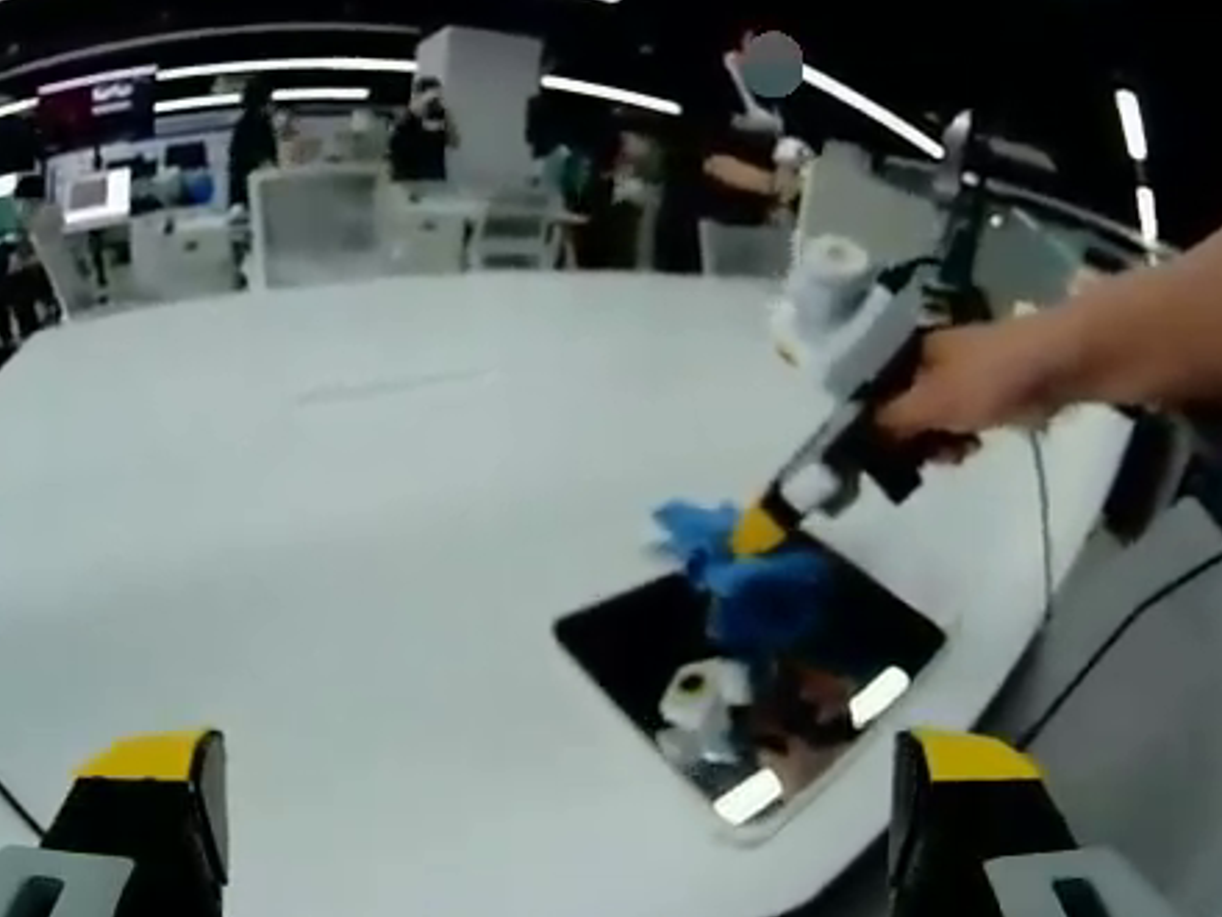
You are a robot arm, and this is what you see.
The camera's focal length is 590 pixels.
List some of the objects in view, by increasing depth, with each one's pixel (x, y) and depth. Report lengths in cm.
black tablet: [751, 740], 25.5 cm
blue cloth: [762, 607], 32.5 cm
gray chair: [726, 251], 166.4 cm
gray chair: [315, 226], 171.0 cm
computer monitor: [95, 198], 202.5 cm
gray chair: [173, 257], 231.9 cm
computer monitor: [179, 157], 253.9 cm
gray chair: [517, 229], 320.8 cm

